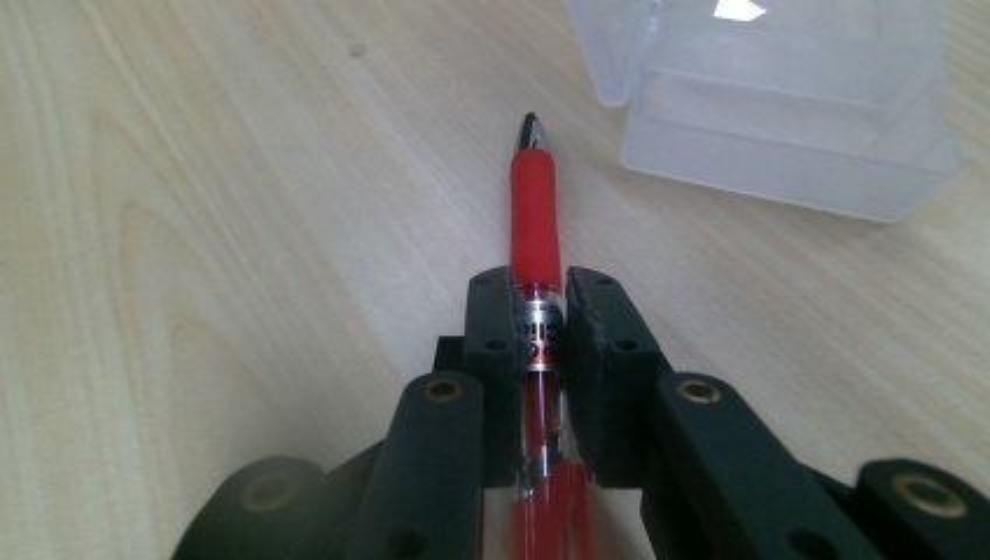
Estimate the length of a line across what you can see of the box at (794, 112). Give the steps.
True size: about 8.9 cm
Edges: (629, 112), (944, 112)
Apparent size = 944 - 629 = 315 px
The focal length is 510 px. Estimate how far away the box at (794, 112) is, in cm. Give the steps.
Depth = focal length * true size / apparent size = 510 * 8.9 / 315 = 14.4 cm
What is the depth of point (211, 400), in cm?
11.3
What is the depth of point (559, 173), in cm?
13.8
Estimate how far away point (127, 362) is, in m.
0.118
